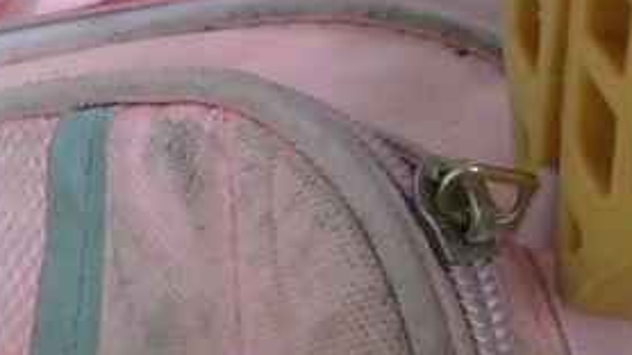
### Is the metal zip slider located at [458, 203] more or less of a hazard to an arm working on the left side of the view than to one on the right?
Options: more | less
less

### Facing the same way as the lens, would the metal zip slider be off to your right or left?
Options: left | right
right

